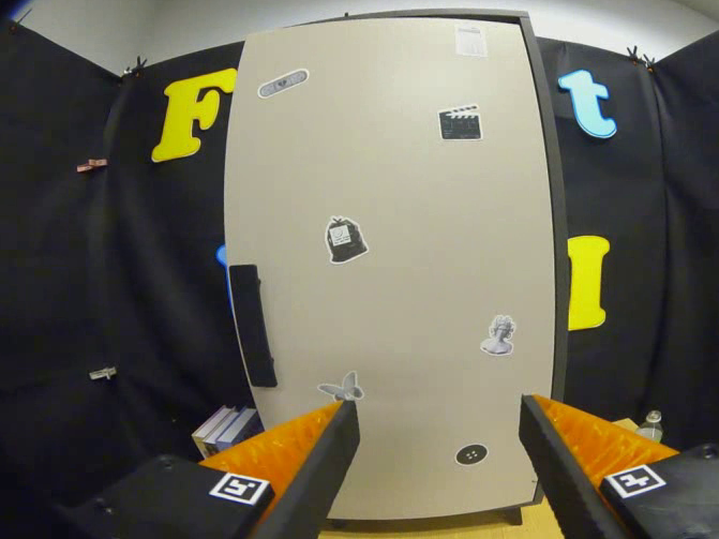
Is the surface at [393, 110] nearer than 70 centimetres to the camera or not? Yes
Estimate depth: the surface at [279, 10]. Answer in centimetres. Approximately 81.2 centimetres.
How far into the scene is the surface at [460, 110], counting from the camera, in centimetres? Around 28.6 centimetres.
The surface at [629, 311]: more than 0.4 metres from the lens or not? Yes
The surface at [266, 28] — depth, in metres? It's roughly 0.820 metres from the lens.
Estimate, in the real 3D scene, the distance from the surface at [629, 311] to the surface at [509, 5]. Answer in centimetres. Straight line: 109.9 centimetres.
